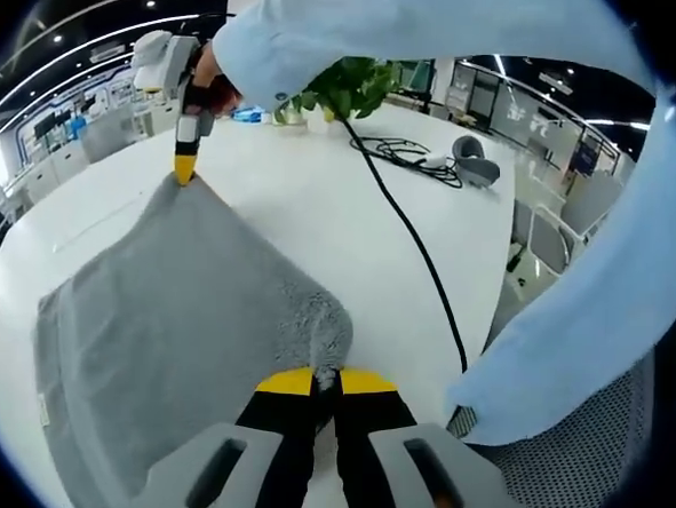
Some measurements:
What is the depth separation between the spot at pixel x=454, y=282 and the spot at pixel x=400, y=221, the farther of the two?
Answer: Depth difference is 8.1 centimetres.
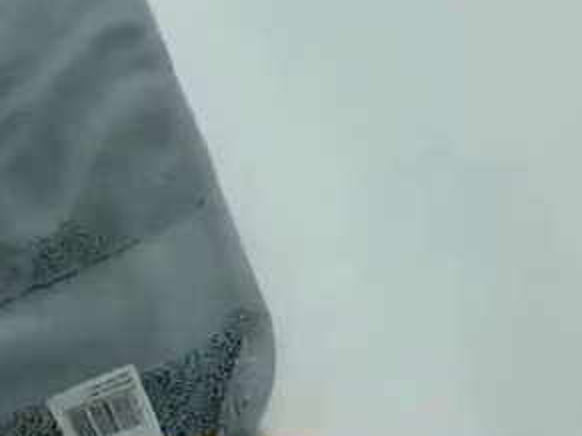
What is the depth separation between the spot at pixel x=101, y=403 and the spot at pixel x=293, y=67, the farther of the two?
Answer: Depth difference is 6.6 centimetres.
